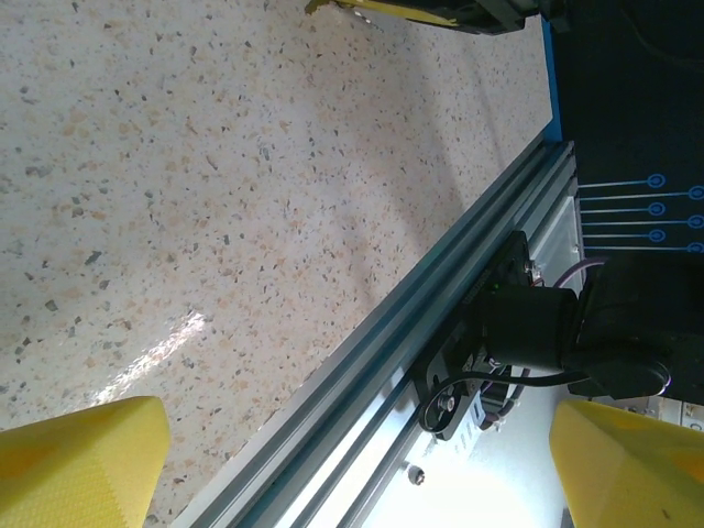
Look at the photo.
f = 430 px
From this vantage point, how far off is point 110,304?
about 137 millimeters

Roughly how much farther back than point 227,107 is point 650,371?
about 66 millimeters

Point 207,482 or point 443,54, farther from camera?
point 443,54

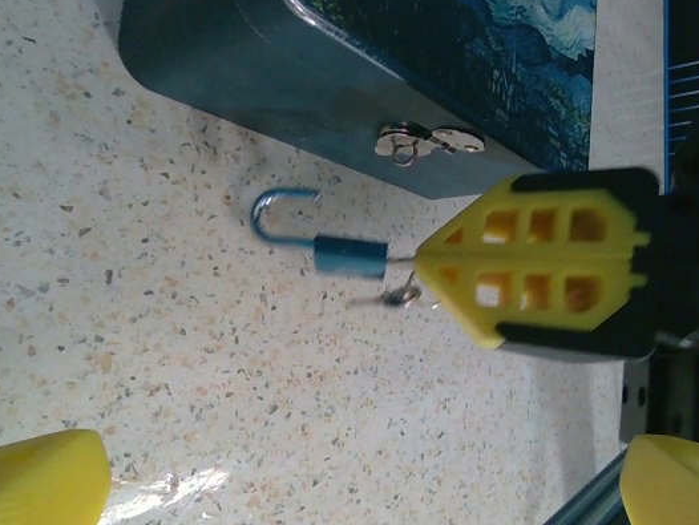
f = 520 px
From this vantage point, how far off is point 431,15?
about 137 millimeters

Roughly how much farther back than point 126,33 is point 441,492?
about 122 millimeters

Point 447,416 or point 572,197, farther from camera?
point 447,416

